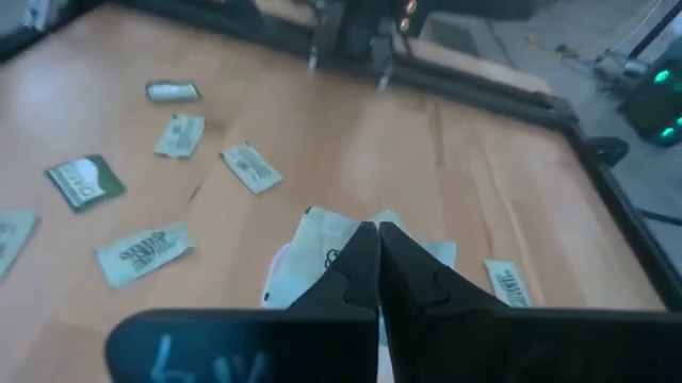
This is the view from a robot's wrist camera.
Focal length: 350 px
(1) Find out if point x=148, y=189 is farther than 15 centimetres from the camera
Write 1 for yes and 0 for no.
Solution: 1
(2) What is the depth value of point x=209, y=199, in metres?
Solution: 0.300 metres
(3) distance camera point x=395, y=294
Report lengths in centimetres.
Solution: 7.7 centimetres
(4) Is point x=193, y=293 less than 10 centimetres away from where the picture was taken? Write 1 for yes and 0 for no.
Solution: 0
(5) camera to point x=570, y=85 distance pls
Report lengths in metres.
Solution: 3.021 metres
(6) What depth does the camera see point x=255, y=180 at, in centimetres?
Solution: 32.6 centimetres
